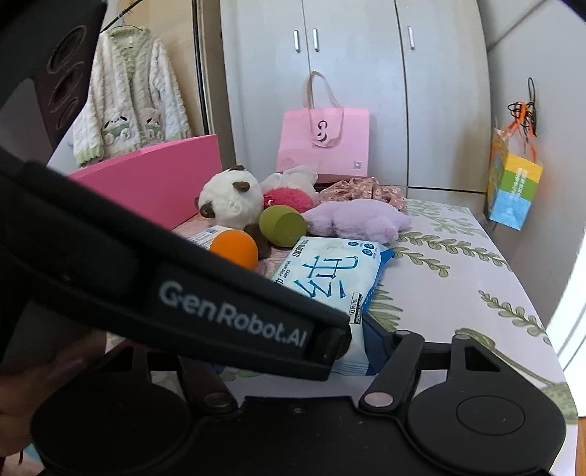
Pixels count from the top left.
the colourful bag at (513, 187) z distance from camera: 50 centimeters
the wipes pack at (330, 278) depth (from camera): 16 centimeters
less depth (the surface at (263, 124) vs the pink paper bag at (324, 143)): the pink paper bag at (324, 143)
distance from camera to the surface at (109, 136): 80 centimeters
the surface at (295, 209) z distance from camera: 29 centimeters
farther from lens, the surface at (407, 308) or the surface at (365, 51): the surface at (365, 51)
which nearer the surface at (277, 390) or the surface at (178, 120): the surface at (277, 390)
